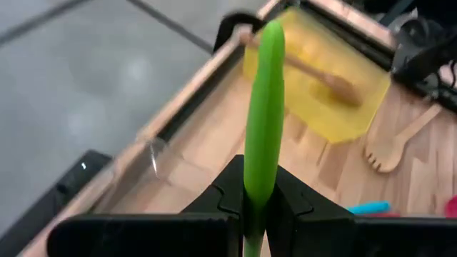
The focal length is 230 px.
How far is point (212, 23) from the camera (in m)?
1.72
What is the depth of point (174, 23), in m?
1.63
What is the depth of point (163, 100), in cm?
133.7
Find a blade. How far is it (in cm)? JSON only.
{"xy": [265, 92], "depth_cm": 6.5}
